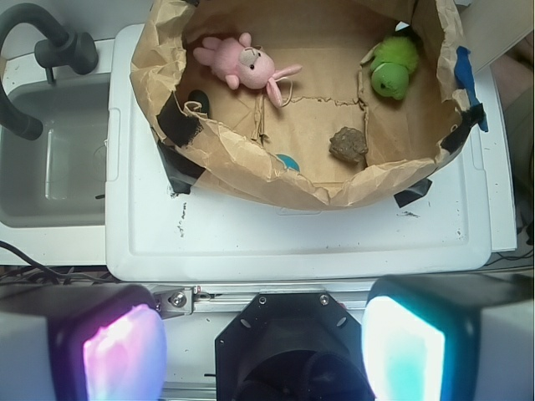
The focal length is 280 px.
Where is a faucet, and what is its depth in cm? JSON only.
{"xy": [63, 48], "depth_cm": 29.2}
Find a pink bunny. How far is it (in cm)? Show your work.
Position in the image: (236, 63)
Edge pixels: (231, 88), (255, 48)
Apparent size = sqrt((255 - 231)**2 + (88 - 48)**2) = 47 px
True size ~ 4.4 cm
Depth = focal length * true size / apparent size = 280 * 4.4 / 47 = 26.2 cm
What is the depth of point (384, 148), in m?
0.275
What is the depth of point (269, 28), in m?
0.294
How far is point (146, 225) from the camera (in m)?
0.290
